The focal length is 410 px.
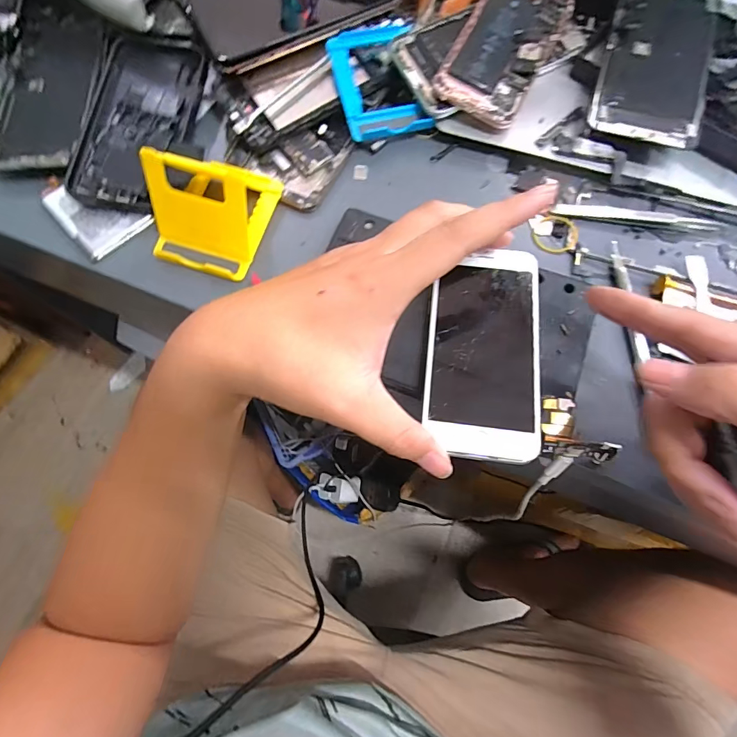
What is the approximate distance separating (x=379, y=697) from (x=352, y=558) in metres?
0.528

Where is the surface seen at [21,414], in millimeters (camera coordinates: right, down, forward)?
(-837, 112, 994)

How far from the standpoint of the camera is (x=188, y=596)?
291 mm

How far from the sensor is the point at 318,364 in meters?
0.199

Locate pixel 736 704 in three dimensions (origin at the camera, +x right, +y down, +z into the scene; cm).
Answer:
(34.3, 31.3, 38.4)

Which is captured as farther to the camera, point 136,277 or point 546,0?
point 546,0

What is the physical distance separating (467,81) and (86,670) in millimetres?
465

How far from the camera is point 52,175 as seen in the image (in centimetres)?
30.8

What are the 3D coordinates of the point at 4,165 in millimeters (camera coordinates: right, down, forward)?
(-265, -147, 299)

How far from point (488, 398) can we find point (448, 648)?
36.6cm

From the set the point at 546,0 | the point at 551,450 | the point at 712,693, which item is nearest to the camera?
the point at 551,450

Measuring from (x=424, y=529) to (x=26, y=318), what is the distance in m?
0.979

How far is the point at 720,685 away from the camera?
1.292 feet

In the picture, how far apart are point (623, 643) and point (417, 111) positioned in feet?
1.692

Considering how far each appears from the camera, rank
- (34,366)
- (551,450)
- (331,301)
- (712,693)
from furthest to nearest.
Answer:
1. (34,366)
2. (712,693)
3. (551,450)
4. (331,301)

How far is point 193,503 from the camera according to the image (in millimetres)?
261

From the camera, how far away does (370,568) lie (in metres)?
0.900

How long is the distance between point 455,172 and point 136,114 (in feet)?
0.799

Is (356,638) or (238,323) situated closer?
(238,323)

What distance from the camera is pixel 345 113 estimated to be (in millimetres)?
314

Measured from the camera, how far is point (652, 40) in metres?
0.309

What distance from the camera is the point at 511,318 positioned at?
253 mm
